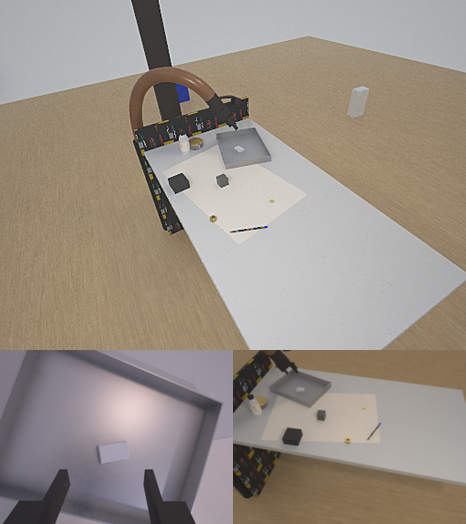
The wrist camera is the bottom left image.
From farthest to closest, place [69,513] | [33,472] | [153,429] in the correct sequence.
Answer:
[153,429], [33,472], [69,513]

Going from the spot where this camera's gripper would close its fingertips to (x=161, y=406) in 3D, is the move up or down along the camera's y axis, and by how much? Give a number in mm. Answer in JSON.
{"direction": "up", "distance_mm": 85}

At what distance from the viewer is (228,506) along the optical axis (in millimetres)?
285

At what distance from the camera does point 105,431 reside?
24.6cm

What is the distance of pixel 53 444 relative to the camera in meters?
0.23

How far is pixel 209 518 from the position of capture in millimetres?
278

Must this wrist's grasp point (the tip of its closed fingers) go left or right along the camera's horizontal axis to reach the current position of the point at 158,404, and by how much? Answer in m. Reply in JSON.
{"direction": "right", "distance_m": 0.080}

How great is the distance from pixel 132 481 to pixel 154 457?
56mm

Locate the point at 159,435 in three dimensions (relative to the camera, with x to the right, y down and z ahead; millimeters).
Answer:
(75, -3, 261)

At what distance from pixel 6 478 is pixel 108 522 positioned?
0.16 m

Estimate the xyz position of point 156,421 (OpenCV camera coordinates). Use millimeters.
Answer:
(69, -27, 260)

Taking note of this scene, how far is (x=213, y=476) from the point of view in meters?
0.28

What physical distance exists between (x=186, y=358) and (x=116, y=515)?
0.30 metres

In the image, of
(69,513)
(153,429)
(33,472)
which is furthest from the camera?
(153,429)

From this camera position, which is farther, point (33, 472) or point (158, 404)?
point (158, 404)

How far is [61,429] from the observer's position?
23.5 centimetres

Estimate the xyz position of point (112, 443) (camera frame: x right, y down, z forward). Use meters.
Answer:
(-0.007, 0.010, 0.233)

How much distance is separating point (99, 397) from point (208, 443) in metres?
0.19

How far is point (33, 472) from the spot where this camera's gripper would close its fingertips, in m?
0.16

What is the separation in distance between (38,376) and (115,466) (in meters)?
0.19

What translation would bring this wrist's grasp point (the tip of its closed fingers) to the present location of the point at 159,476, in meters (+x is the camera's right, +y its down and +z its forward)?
(0.083, 0.037, 0.143)

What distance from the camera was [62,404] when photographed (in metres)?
0.23

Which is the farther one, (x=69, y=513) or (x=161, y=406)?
(x=161, y=406)

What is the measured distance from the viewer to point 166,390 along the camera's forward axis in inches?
10.30

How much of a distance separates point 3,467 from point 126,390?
0.730 feet

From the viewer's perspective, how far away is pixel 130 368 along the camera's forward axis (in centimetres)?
22.9
